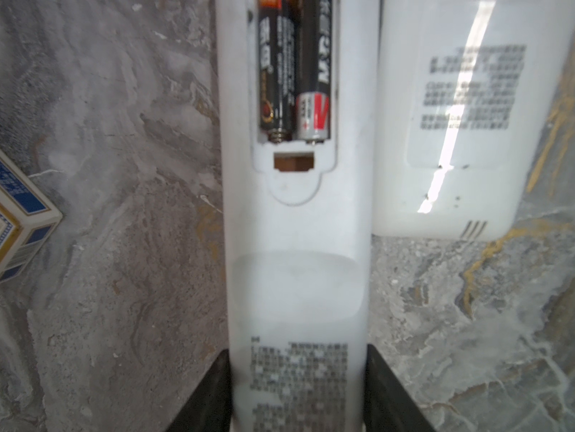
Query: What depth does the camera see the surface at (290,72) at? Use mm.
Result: 70
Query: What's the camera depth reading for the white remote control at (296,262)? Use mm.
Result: 74
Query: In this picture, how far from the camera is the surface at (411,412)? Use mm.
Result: 61
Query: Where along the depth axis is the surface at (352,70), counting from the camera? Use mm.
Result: 68
